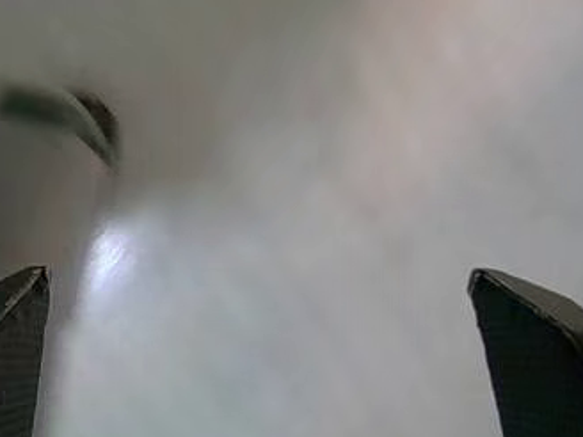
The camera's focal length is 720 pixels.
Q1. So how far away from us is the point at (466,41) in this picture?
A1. It's 578 mm away.

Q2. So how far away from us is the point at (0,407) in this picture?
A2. It's 85 mm away.

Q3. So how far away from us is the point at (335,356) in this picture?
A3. It's 621 mm away.

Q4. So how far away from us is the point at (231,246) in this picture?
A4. It's 580 mm away.

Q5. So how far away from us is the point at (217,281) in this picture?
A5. It's 585 mm away.

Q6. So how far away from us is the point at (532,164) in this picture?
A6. It's 613 mm away.

